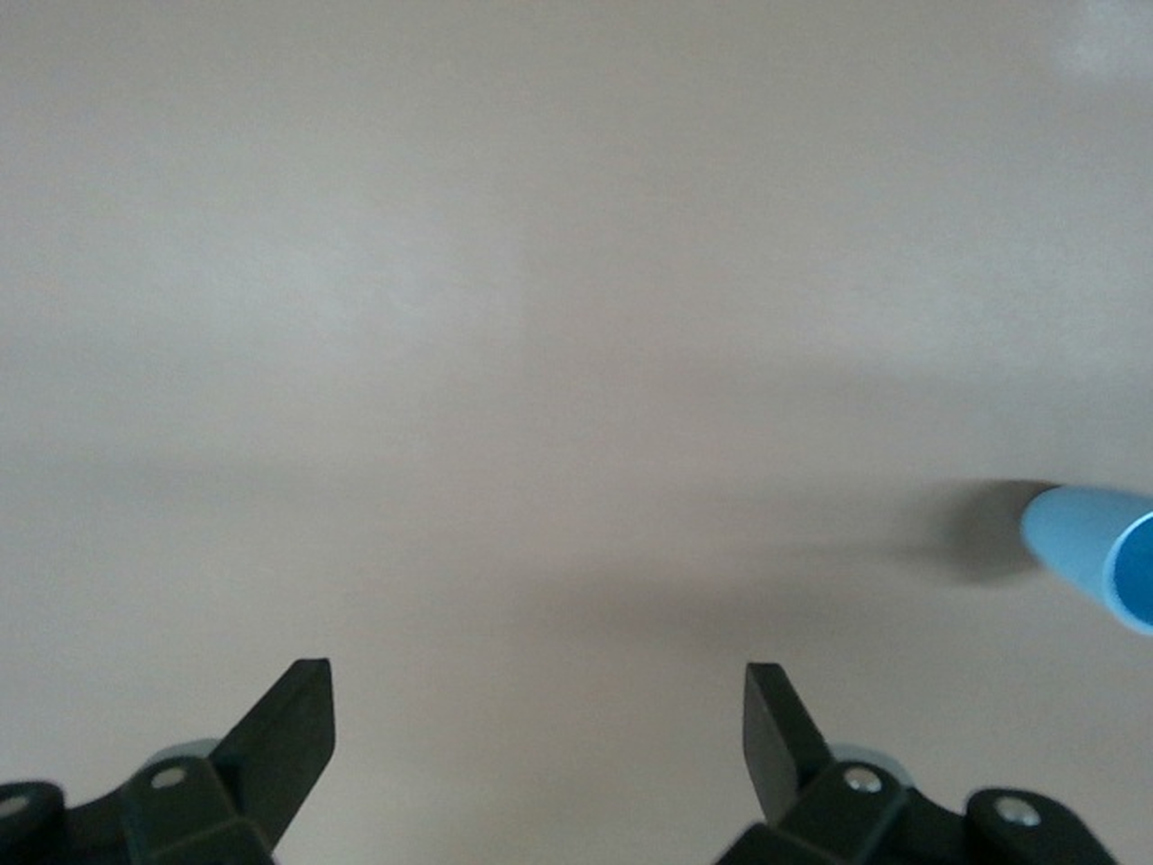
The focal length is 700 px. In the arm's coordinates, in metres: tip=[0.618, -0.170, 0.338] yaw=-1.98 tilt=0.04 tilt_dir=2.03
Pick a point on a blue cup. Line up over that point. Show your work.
Blue cup: pixel (1090, 536)
Spot straight below the gripper: (580, 471)
Gap right in the picture: about 0.311 m
Gap up in the picture: about -0.032 m
Picture right, in the arm's axes = (cos(yaw), sin(yaw)) = (cos(-1.98), sin(-1.98)) = (-0.398, -0.917)
Picture up, in the arm's axes = (-sin(yaw), cos(yaw)) = (0.917, -0.398)
Move = gap right * picture right + gap up * picture up = 0.311 * (-0.398, -0.917) + (-0.032) * (0.917, -0.398) = (-0.153, -0.272) m
New position = tip + move = (0.618, -0.170) + (-0.153, -0.272) = (0.465, -0.442) m
Length of the move = sqrt((-0.153)^2 + (-0.272)^2) = 0.312 m
Lined up to begin with (within 0.02 m)? 0.312 >= 0.02, so no
